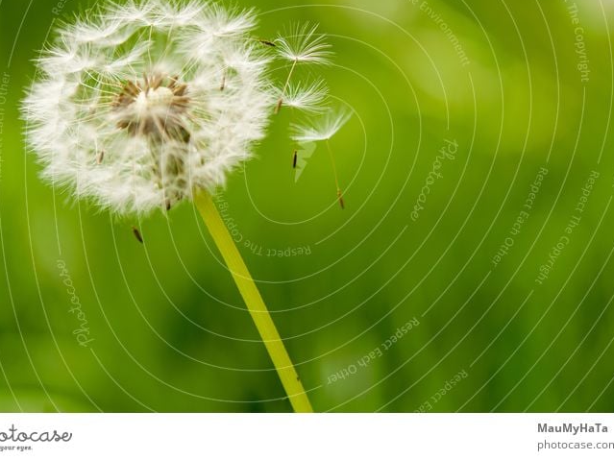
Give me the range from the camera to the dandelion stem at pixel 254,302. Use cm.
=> 21.2 cm
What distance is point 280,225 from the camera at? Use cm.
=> 25.2 cm
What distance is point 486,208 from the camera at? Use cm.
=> 25.5 cm
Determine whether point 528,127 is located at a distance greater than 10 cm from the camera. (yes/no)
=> yes
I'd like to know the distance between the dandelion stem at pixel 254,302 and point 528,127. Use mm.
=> 84 mm
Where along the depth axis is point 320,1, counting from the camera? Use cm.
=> 25.9 cm
